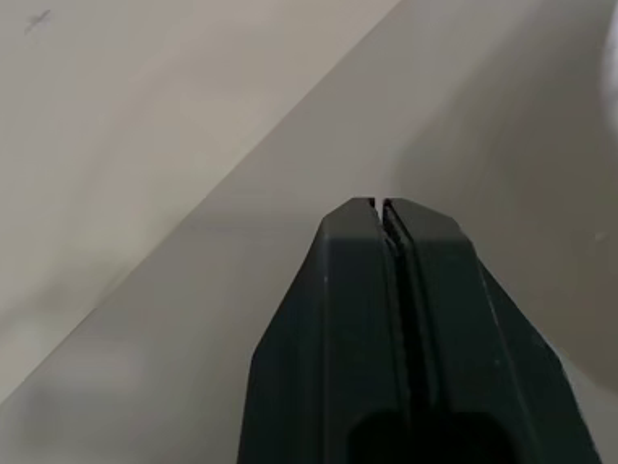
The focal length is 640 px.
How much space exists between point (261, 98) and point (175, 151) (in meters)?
0.04

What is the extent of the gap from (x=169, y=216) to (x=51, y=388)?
0.193 ft

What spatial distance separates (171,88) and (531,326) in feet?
0.64

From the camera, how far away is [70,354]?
17.9 cm

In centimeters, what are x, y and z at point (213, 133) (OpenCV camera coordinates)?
(-3.2, -3.4, 21.8)

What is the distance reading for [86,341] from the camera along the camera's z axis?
18.1cm

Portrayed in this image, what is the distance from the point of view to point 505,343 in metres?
0.07

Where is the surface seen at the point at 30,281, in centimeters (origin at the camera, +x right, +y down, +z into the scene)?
(-8.4, 1.5, 19.8)

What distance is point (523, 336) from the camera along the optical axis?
0.220 ft

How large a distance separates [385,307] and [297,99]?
6.26 inches

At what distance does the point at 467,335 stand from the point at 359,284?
1.3 cm

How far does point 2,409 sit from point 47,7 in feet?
0.63

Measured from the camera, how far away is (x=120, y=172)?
21.6cm

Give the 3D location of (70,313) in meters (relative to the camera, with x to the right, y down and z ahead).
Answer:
(-0.068, 0.023, 0.187)

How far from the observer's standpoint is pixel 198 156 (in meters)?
0.21

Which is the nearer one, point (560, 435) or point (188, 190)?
point (560, 435)

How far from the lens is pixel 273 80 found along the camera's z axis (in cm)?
22.7

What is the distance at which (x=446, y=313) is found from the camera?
67mm

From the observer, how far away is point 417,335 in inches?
2.62
